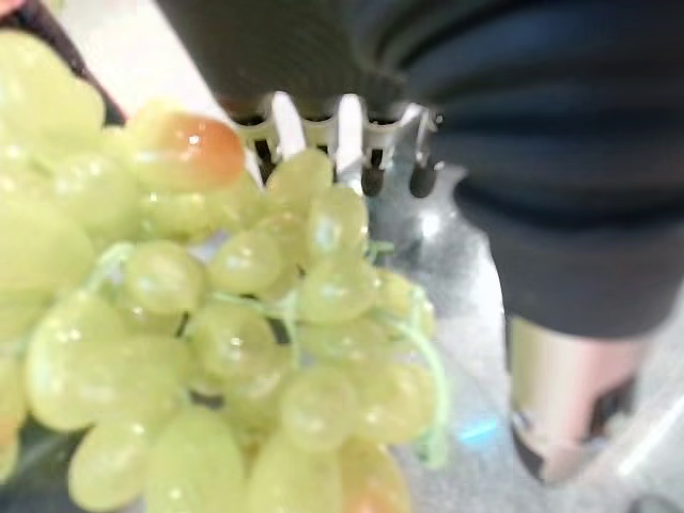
The distance between the lens and pixel (152,180) is 93 millimetres.
Straight-line distance, pixel (152,180) to pixel (293,59): 52 millimetres.
The depth of pixel (293,59) is 71 millimetres.
Straight-line distance, pixel (104,246) to pixel (154,298): 22 millimetres.
Compared with pixel (620,385), pixel (41,181) is farther from the lens by 24 millimetres.
